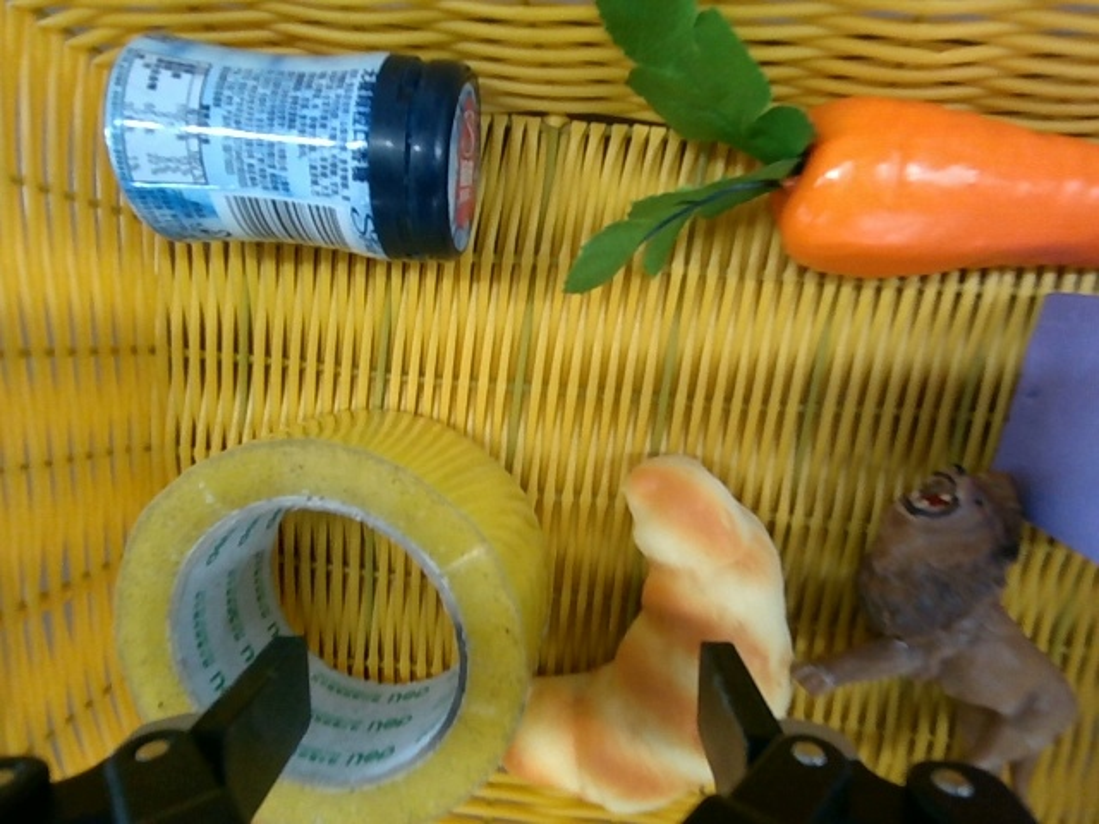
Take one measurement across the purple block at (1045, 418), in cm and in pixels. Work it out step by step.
Real size ≈ 6.5 cm
Opposite edges: (1045, 299), (1045, 529)
Apparent size = 529 − 299 = 230 px
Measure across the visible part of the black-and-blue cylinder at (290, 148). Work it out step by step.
Real size ≈ 4.2 cm
Opposite edges: (284, 240), (298, 57)
Apparent size = √((298 − 284)² + (240 − 57)²) = 184 px
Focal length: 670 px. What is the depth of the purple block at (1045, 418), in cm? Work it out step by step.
Distance = focal length × real size / apparent size = 670 × 6.5 / 230 = 18.9 cm
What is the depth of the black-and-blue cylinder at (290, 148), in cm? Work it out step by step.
Distance = focal length × real size / apparent size = 670 × 4.2 / 184 = 15.3 cm
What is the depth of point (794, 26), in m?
0.149
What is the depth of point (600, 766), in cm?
19.5
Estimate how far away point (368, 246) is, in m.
0.163
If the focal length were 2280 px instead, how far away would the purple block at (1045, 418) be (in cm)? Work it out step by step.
Distance = focal length × real size / apparent size = 2280 × 6.5 / 230 = 64.4 cm
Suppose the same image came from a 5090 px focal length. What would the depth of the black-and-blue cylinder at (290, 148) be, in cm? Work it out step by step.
Distance = focal length × real size / apparent size = 5090 × 4.2 / 184 = 116.2 cm
